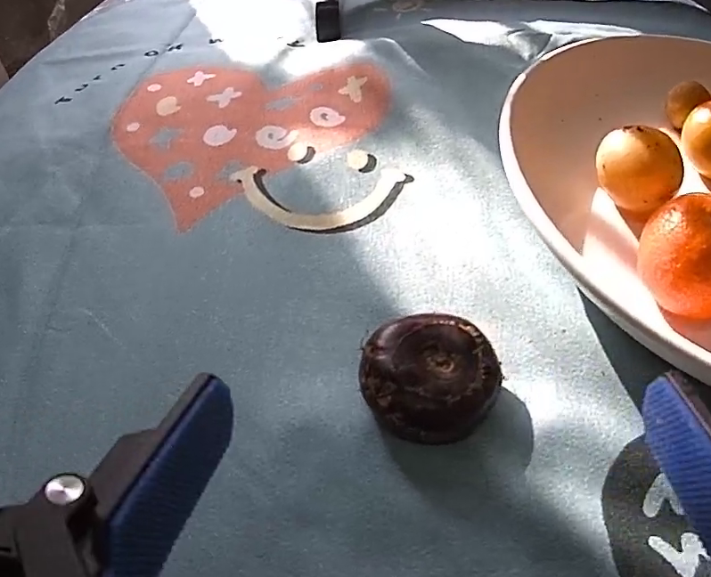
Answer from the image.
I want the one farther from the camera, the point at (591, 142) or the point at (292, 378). The point at (591, 142)
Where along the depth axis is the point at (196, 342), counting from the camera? ~19.4 cm
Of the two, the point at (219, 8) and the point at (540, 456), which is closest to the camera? The point at (540, 456)
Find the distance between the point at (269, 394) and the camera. ~17.9 cm
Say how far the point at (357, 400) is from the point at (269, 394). ~2.9 cm
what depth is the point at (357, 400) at ~17.6 cm
